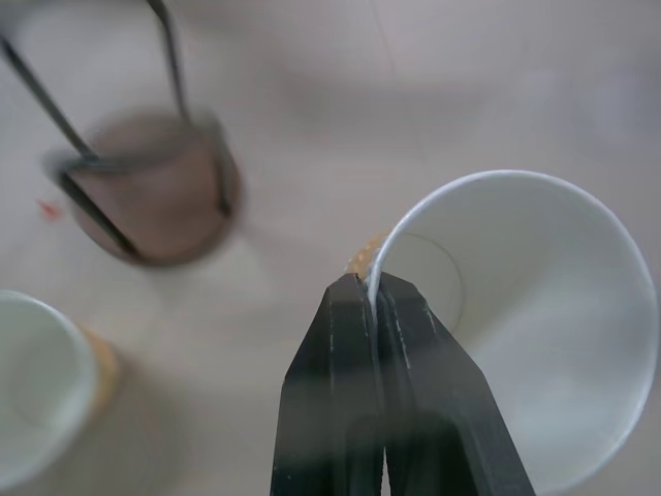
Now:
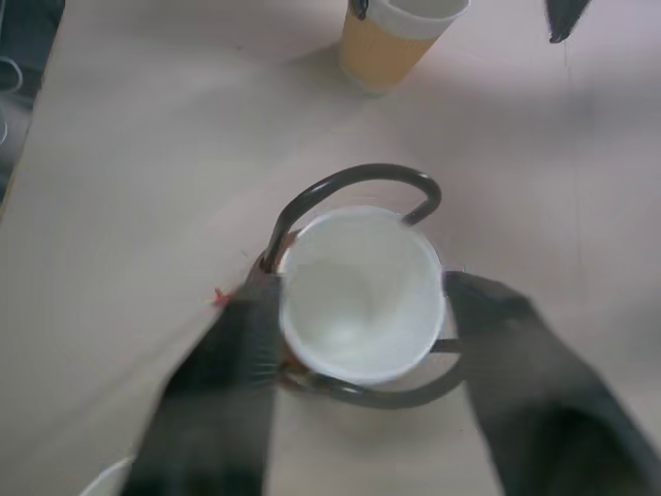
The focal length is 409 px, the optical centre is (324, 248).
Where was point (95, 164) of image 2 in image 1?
out of view
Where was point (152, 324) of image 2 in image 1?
out of view
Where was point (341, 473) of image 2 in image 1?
[217, 329]
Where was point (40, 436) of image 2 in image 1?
out of view
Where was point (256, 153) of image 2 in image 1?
[52, 74]
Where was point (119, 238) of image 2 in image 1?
out of view
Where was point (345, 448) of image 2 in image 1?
[214, 307]
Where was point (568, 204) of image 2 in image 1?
[383, 49]
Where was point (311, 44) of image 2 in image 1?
out of view
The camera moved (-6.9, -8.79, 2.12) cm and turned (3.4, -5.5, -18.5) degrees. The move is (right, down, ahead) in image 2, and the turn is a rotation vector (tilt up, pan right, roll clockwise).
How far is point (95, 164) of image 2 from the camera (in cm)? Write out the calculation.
Same point in image 1: out of view, so can't triangulate
Estimated depth ≈ 25.3 cm
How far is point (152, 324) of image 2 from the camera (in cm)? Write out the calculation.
Same point in image 1: out of view, so can't triangulate
Estimated depth ≈ 24.0 cm
